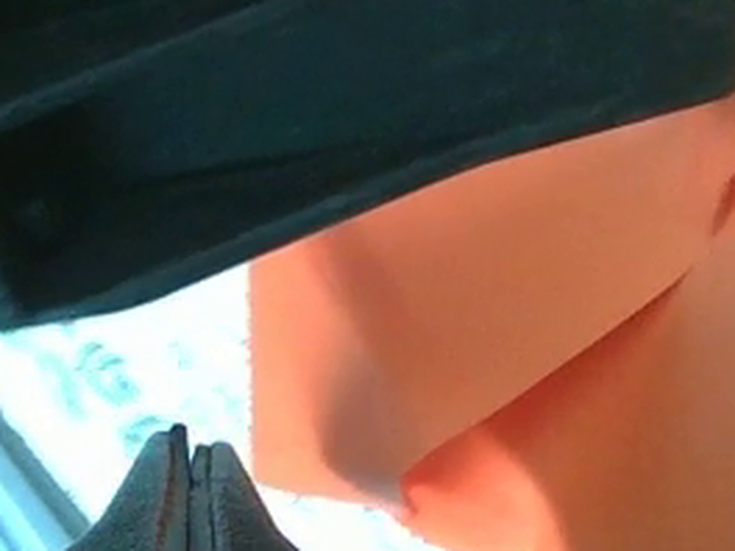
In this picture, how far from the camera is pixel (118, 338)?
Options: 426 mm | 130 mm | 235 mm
235 mm
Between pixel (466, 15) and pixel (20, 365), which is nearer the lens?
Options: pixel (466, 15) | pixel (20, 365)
pixel (466, 15)
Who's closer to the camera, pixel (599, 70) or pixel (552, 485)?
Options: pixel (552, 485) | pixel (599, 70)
pixel (599, 70)
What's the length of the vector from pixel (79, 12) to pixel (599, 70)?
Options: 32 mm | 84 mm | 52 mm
52 mm
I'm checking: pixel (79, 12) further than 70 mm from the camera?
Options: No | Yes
Yes
